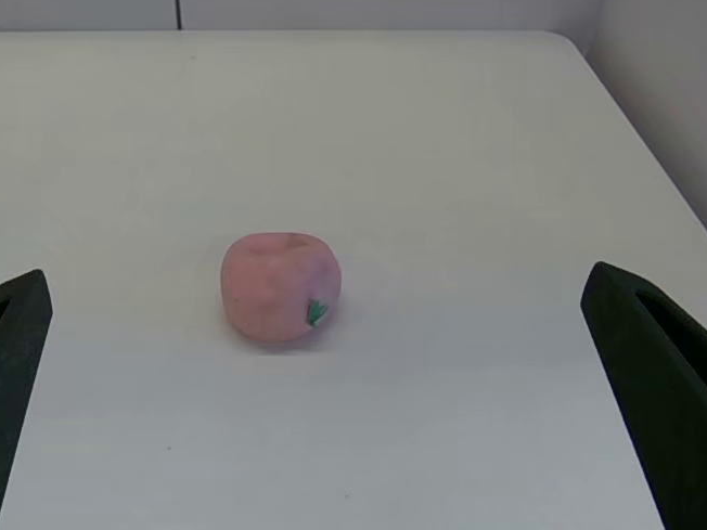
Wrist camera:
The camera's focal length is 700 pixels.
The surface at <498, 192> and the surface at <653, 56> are 21.0 cm apart.
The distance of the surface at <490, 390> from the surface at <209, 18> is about 47.7 cm.
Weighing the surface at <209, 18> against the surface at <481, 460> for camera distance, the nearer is the surface at <481, 460>.
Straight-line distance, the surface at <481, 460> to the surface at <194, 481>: 13.7 cm.
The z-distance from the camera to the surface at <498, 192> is 50.9 cm.
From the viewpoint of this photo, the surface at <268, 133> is 55.1 cm away.
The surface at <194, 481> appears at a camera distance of 31.6 cm.
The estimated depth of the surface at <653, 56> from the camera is 61.5 cm.
